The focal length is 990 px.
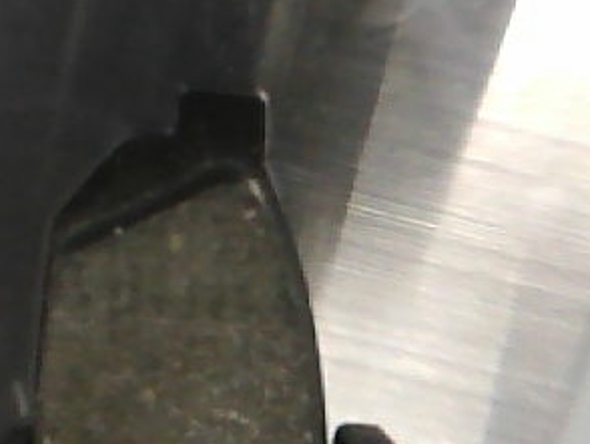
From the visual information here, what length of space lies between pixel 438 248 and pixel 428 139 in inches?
0.77

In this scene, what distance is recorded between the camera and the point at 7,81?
0.17 m

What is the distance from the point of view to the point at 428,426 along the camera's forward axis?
191 millimetres

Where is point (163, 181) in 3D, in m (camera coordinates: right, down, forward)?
(-0.014, -0.004, 0.107)

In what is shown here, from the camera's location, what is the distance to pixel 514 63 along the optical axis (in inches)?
7.11

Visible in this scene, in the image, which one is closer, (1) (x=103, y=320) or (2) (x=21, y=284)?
(1) (x=103, y=320)

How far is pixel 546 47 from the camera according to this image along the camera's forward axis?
0.592 feet

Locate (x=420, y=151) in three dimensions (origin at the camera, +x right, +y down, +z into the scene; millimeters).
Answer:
(22, -12, 182)

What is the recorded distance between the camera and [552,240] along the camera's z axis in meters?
0.19

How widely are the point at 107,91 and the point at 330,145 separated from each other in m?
0.04

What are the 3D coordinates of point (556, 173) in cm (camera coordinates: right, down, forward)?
(4.6, -0.8, 18.5)

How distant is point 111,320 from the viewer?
0.11 m

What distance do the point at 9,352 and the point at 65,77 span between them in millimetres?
51

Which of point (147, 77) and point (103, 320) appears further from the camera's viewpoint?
point (147, 77)

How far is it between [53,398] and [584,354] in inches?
4.58

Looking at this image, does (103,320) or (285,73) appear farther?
(285,73)

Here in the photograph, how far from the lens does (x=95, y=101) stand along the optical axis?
174mm

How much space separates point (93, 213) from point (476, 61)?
0.09 m

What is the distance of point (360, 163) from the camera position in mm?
181

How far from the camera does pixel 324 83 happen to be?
0.582 feet

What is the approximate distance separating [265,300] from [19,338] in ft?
0.29
